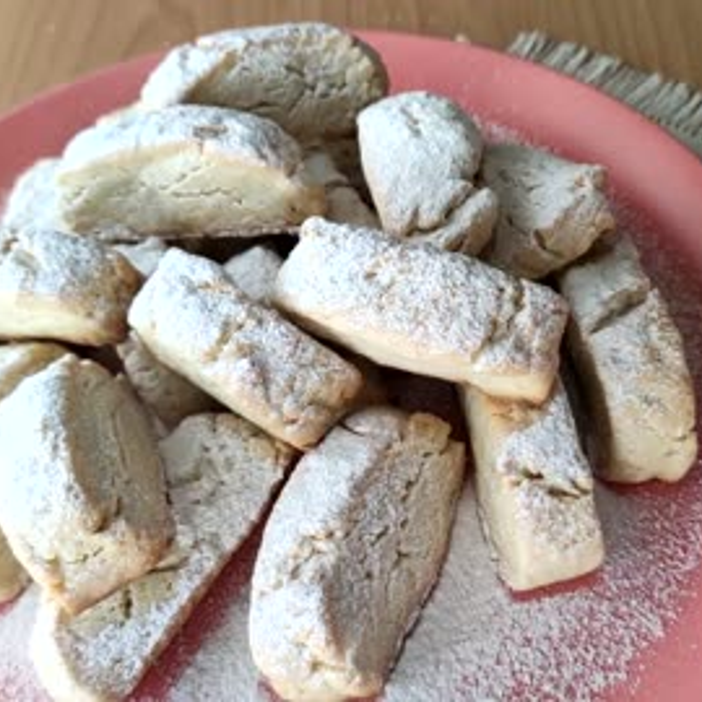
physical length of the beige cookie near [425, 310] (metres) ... 0.06
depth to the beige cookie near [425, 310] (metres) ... 0.40
